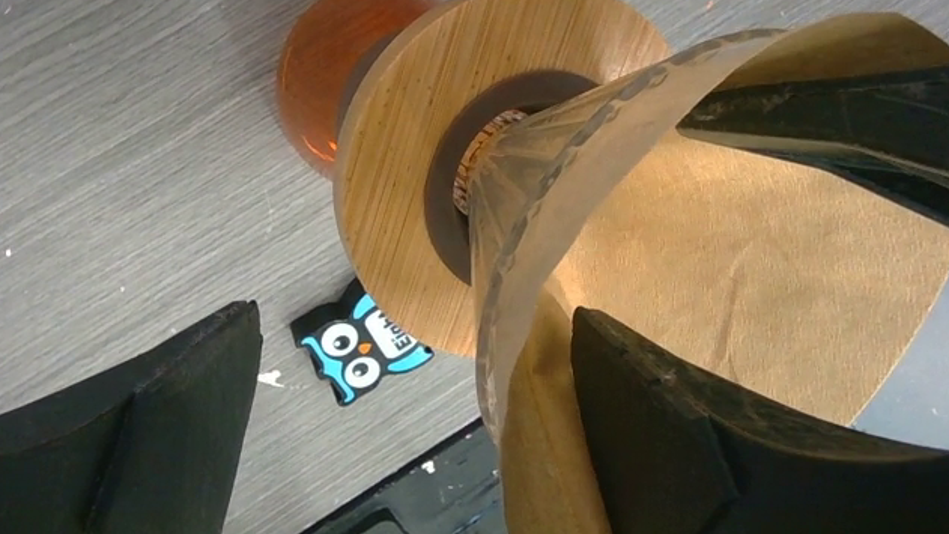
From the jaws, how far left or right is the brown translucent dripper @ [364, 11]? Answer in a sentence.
The side-to-side move that centers the gripper on the brown translucent dripper @ [364, 11] is 2.2 cm left.

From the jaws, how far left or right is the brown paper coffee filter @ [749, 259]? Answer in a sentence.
The side-to-side move that centers the gripper on the brown paper coffee filter @ [749, 259] is 8.0 cm right.

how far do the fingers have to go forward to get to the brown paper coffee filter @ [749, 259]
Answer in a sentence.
Along the gripper's pointing direction, the brown paper coffee filter @ [749, 259] lies ahead of the fingertips by 1.3 cm.

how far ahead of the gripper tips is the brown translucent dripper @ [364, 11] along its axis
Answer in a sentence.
Projected onto the approach axis, the distance from the fingertips to the brown translucent dripper @ [364, 11] comes to 15.9 cm.

